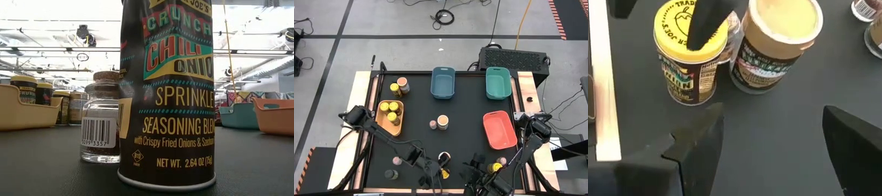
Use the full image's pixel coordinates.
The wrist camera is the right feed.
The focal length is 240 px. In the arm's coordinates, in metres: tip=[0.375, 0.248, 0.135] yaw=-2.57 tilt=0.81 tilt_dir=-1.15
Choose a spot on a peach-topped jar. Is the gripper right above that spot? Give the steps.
Peach-topped jar: at (773, 37)
Where the gripper would land: (741, 151)
Gap right in the image ≈ 0.010 m
Gap up in the image ≈ 0.064 m
Image right, in the arm's axes = (cos(yaw), sin(yaw)) = (cos(-2.57), sin(-2.57)) = (-0.841, -0.541)
Image up, in the arm's axes = (-sin(yaw), cos(yaw)) = (0.541, -0.841)
Move = gap right × image right + gap up × image up = 0.010 × (-0.841, -0.541) + 0.064 × (0.541, -0.841) = (0.026, -0.059) m
Goal = tip + move = (0.375, 0.248) + (0.026, -0.059) = (0.401, 0.189) m
Distance to move = √(0.026² + (-0.059)²) = 0.064 m
Lined up (within 0.02 m)? 0.064 ≥ 0.02, so no
